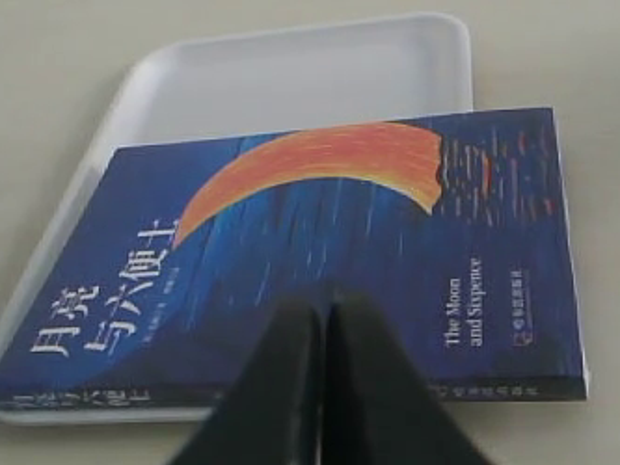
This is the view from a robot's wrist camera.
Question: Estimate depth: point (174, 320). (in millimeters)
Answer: Approximately 358 mm

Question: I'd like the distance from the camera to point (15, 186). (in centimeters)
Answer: Approximately 49 cm

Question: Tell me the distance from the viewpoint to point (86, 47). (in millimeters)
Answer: Approximately 586 mm

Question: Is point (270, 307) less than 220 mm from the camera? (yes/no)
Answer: No

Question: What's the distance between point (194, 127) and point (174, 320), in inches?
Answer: Approximately 6 in

